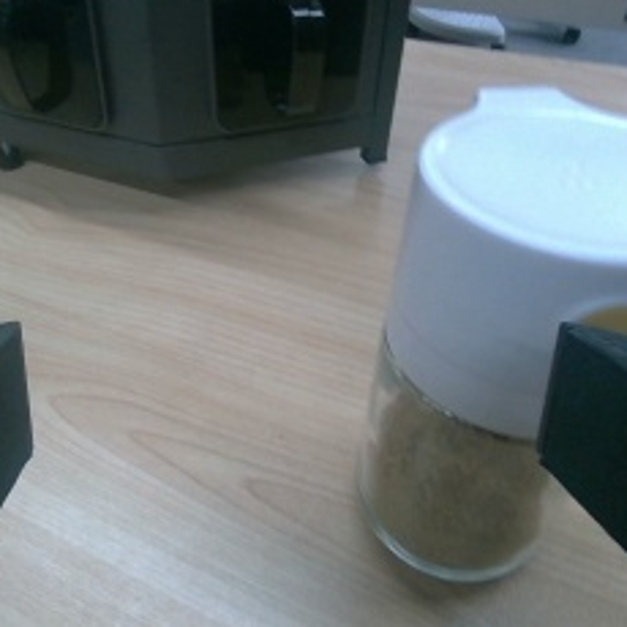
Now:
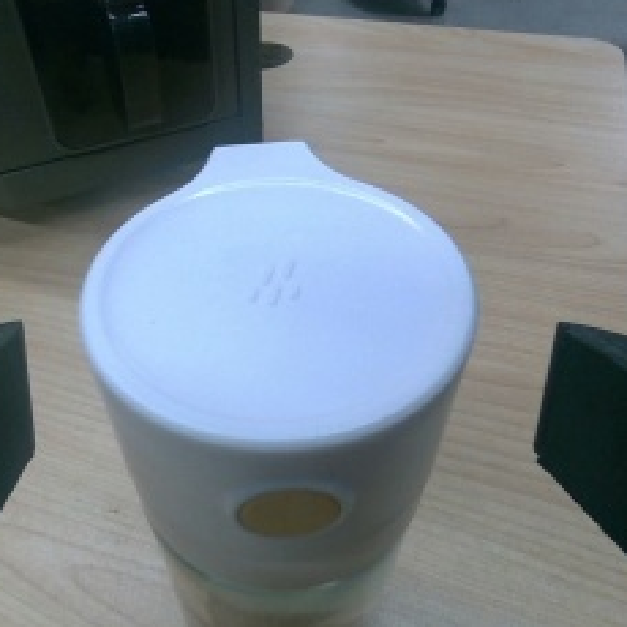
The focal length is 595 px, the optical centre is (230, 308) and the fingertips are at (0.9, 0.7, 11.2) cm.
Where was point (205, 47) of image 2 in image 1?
[357, 51]
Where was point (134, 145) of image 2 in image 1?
[281, 133]
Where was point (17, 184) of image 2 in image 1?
[172, 157]
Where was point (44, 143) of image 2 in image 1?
[206, 121]
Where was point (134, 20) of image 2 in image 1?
[312, 17]
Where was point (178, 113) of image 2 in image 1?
[328, 104]
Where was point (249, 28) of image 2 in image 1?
[394, 33]
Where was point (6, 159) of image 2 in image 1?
[169, 133]
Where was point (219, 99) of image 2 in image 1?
[359, 97]
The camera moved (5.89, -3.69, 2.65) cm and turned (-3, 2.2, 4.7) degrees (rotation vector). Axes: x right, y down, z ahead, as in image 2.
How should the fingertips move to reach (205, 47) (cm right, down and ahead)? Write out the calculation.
Match in image 1: (357, 51)
Lens distortion: small
Corrected for the turn = (357, 51) rotated by (3, -2.2, -4.7) degrees = (313, 6)
Parallax in x = 313 - 205 = 108 px
Pixels from centre = 313 - 230 = 83 px
Depth = (focal length · move right - pixels from centre · move ahead) / parallax = (595 · 5.89 - 83 · 2.65) / 108 = (3504.55 - 219.95) / 108 = 3284.6 / 108 = 30.4 cm
Right of the camera = (x - centre x) · depth / focal length = (205 - 230) · 30.4 / 595 = -1.3 cm
Down from the camera = (y - centre y) · depth / focal length = (47 - 308) · 30.4 / 595 = -13.3 cm
From the fingertips = (right, down, depth) - fingertips = (-1.3, -13.3, 30.4) - (0.9, 0.7, 11.2) = (-2.2, -14.0, 19.2) cm
If I closed now, would that point be between the fingertips? no
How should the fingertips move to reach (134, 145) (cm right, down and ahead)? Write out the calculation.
Match in image 1: (281, 133)
Lens distortion: small
Corrected for the turn = (281, 133) rotated by (3, -2.2, -4.7) degrees = (243, 96)
Parallax in x = 243 - 134 = 109 px
Pixels from centre = 243 - 230 = 13 px
Depth = (focal length · move right - pixels from centre · move ahead) / parallax = (595 · 5.89 - 13 · 2.65) / 109 = (3504.55 - 34.45) / 109 = 3470.1 / 109 = 31.8 cm
Right of the camera = (x - centre x) · depth / focal length = (134 - 230) · 31.8 / 595 = -5.1 cm
Down from the camera = (y - centre y) · depth / focal length = (145 - 308) · 31.8 / 595 = -8.7 cm
From the fingertips = (right, down, depth) - fingertips = (-5.1, -8.7, 31.8) - (0.9, 0.7, 11.2) = (-6.0, -9.4, 20.6) cm
If I closed now, would that point be between the fingertips? no
